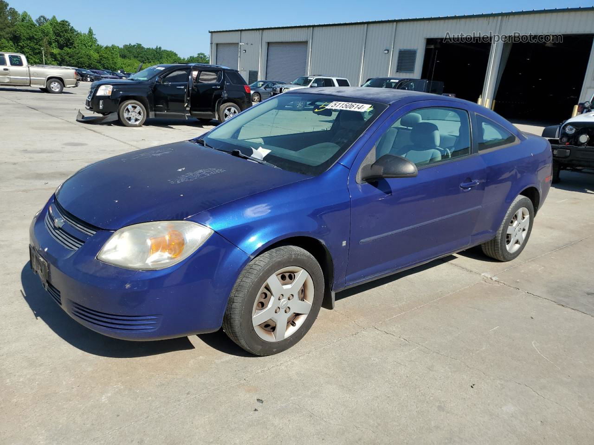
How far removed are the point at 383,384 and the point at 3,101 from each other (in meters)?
20.0

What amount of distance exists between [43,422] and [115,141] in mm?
9252

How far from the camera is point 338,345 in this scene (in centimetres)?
317

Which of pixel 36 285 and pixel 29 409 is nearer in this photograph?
pixel 29 409

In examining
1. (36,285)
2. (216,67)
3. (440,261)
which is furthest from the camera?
(216,67)

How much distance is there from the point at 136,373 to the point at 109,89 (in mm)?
11710

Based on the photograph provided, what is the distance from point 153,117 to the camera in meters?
13.6

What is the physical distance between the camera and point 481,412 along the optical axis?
102 inches

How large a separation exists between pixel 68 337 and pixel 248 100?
12865mm

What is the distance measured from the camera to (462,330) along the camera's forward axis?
347cm

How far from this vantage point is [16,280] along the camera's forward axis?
375cm

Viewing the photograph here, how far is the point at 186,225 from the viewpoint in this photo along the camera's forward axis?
257 centimetres

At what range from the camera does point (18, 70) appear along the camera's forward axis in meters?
23.4

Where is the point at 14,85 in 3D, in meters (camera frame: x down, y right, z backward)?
(-6.62, -13.63, -23.58)

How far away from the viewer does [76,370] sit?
2723 mm

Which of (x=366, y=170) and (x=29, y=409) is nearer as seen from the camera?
(x=29, y=409)

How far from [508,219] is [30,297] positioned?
159 inches

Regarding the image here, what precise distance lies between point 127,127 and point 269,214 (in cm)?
1174

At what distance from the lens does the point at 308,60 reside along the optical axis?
3422 cm

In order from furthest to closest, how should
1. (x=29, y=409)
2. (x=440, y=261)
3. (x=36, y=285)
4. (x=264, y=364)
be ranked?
(x=440, y=261), (x=36, y=285), (x=264, y=364), (x=29, y=409)

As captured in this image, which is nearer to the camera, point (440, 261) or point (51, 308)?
point (51, 308)

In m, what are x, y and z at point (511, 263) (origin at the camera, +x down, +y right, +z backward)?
(0.41, 2.14, -4.88)

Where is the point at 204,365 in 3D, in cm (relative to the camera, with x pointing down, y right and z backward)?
(84, -54, -285)
